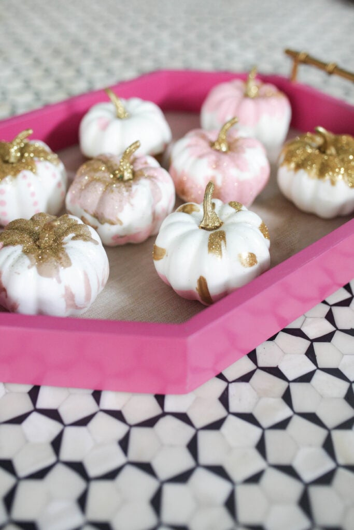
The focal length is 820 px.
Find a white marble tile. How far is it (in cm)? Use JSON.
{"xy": [172, 461], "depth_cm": 45.8}
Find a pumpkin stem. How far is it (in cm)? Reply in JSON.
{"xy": [209, 211], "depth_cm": 53.5}
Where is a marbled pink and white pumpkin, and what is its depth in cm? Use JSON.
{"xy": [122, 196], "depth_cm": 56.7}
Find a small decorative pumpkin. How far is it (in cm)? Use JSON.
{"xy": [211, 248], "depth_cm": 51.8}
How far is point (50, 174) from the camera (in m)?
0.600
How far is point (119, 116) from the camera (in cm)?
65.7
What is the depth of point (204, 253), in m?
0.518
